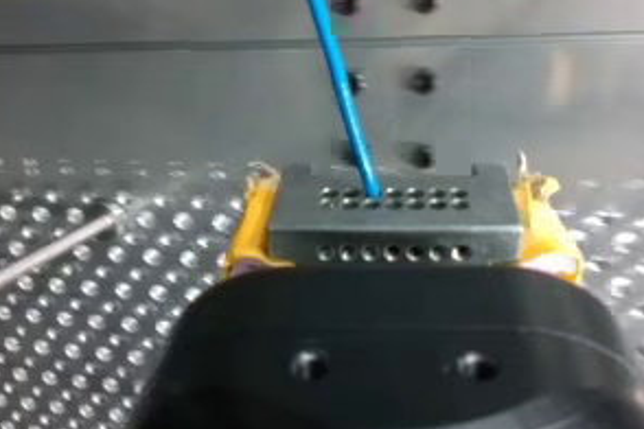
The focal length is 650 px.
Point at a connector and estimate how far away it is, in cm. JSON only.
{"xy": [393, 228], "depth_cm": 11.1}
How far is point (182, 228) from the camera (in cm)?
31.8
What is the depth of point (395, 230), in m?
0.111
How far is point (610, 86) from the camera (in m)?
0.247
